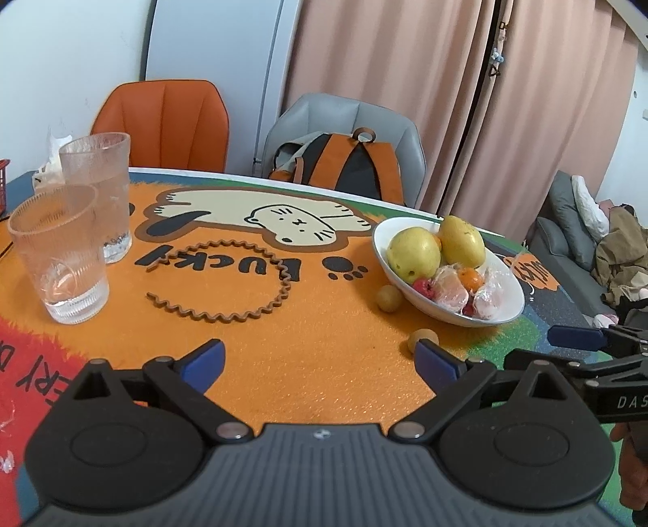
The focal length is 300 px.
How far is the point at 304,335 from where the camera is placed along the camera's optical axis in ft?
0.830

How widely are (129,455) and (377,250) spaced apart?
292 millimetres

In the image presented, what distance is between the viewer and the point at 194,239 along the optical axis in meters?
0.332

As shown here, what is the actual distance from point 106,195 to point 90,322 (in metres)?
0.115

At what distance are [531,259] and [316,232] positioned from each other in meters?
0.462

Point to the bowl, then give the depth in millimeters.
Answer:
[511, 313], 284 millimeters

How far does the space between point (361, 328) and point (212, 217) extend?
0.805 ft

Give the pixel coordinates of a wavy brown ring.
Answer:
(227, 284)

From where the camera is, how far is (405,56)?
1.193 m

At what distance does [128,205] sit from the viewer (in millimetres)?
267

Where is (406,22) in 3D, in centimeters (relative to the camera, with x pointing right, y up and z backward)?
(42.7, 123.4, -107.5)

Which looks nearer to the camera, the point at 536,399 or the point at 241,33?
the point at 536,399

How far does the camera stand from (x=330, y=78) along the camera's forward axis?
4.230ft

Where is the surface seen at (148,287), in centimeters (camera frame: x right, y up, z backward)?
(-16.3, -1.6, -25.4)

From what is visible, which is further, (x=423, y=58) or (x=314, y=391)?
(x=423, y=58)

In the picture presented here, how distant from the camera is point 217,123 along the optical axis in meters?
0.860

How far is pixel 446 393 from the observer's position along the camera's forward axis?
0.243ft

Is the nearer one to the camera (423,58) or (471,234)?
(471,234)

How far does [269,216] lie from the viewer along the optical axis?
41.2 cm
